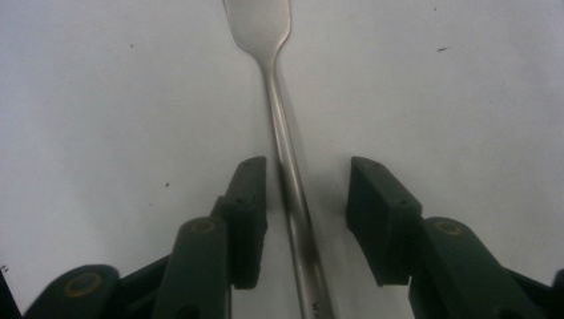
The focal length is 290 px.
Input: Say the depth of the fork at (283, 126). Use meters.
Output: 0.110
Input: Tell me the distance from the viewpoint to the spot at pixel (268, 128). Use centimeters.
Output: 11.1
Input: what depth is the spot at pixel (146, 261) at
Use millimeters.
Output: 114
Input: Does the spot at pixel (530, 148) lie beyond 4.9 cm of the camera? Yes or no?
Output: yes
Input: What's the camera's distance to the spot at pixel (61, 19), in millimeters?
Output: 114
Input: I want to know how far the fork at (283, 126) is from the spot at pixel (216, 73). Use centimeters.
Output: 3.3
